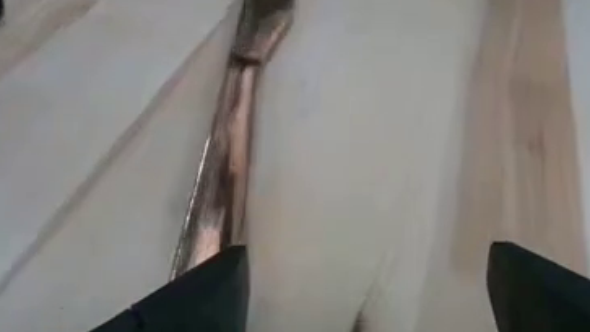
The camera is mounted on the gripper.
Operator: Camera-to-spot at pixel (491, 23) range?
Robot: 8.8 in
Operator: What distance is there between the spot at pixel (491, 23) and the spot at pixel (304, 59)?
Robot: 3.6 in
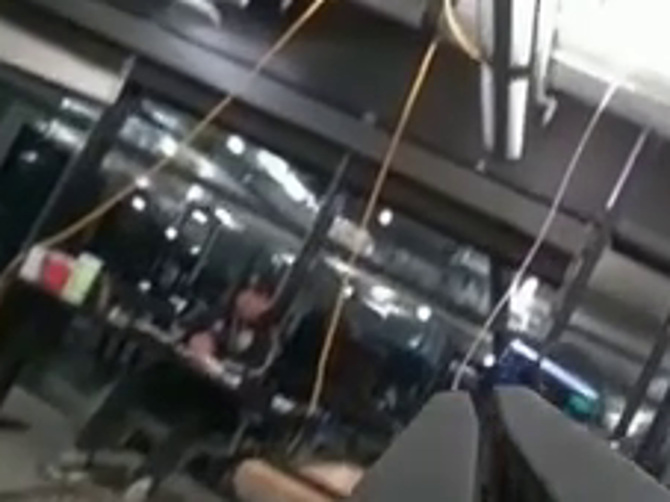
Operator: Camera-to-spot at pixel (346, 19) range?
Robot: 203.8 in
Operator: What distance is there between the spot at pixel (346, 19) and the spot at pixel (464, 299)?
Robot: 65.1 in
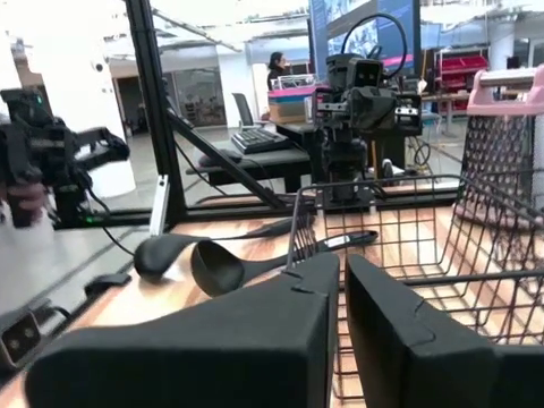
Operator: Camera-to-spot at pixel (193, 42) range?
Robot: 190.9 in
Operator: What distance is there between the spot at pixel (400, 268) and the spot at pixel (277, 35)?
Robot: 188.5 in
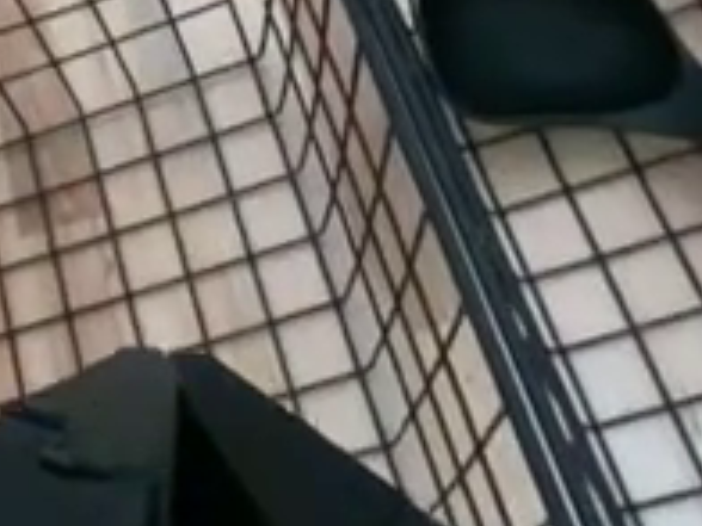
Operator: Camera-to-spot at pixel (653, 55) range?
Robot: 17.7 in
Operator: What distance is there between the spot at pixel (467, 506) and the spot at pixel (617, 69)?
Robot: 6.4 in
